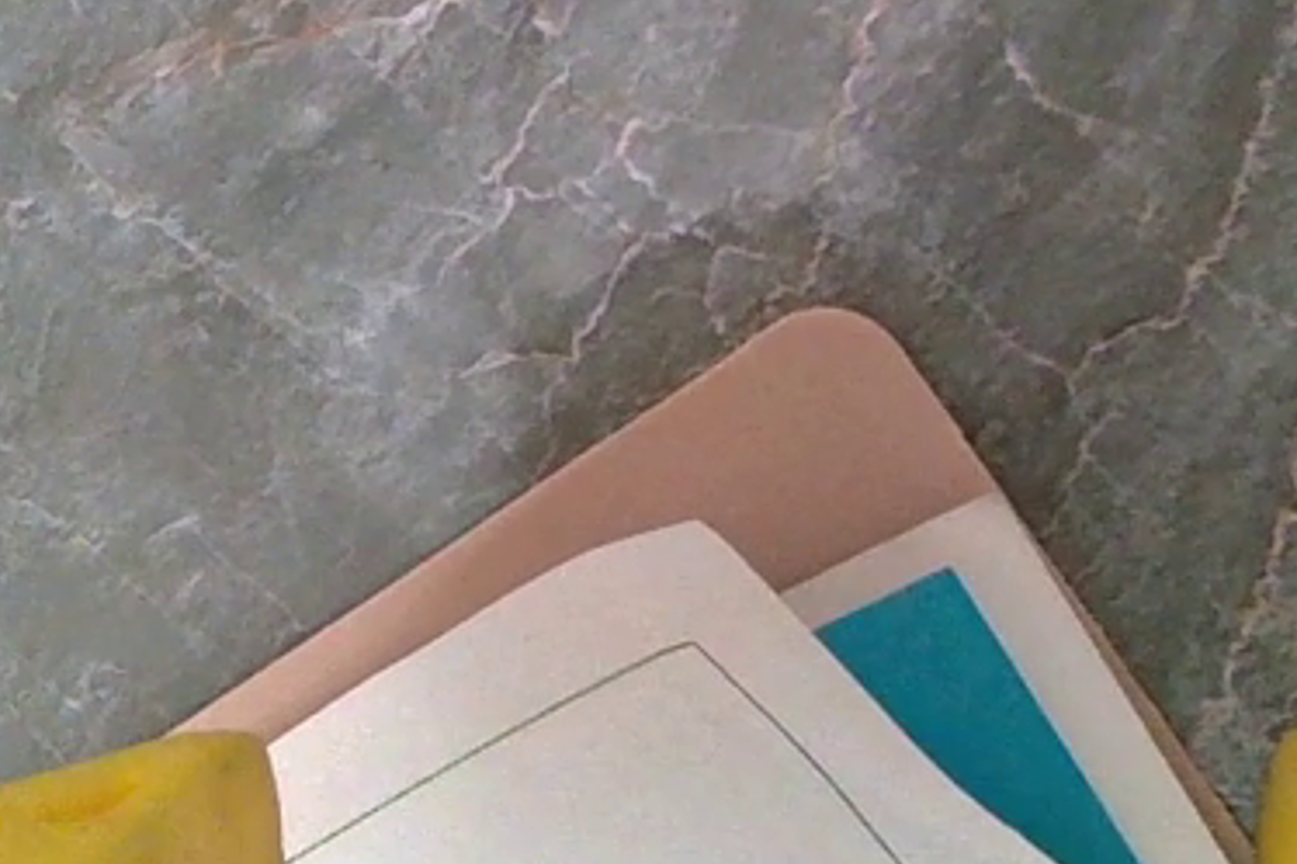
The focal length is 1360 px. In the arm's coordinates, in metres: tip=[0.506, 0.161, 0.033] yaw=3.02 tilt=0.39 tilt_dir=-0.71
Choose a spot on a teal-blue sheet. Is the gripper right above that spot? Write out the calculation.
Teal-blue sheet: pixel (979, 716)
Where the gripper would land: (815, 722)
Error right in the picture ~ 0.012 m
Error up in the picture ~ 0.002 m
Picture right, in the arm's axes = (cos(yaw), sin(yaw)) = (cos(3.02), sin(3.02)) = (-0.993, 0.121)
Picture up, in the arm's axes = (-sin(yaw), cos(yaw)) = (-0.121, -0.993)
Move = error right * picture right + error up * picture up = 0.012 * (-0.993, 0.121) + 0.002 * (-0.121, -0.993) = (-0.012, -0.001) m
Target = tip + move = (0.506, 0.161) + (-0.012, -0.001) = (0.494, 0.160) m
Distance to move = sqrt((-0.012)**2 + (-0.001)**2) = 0.012 m
Lined up (within 0.02 m)? 0.012 < 0.02, so yes
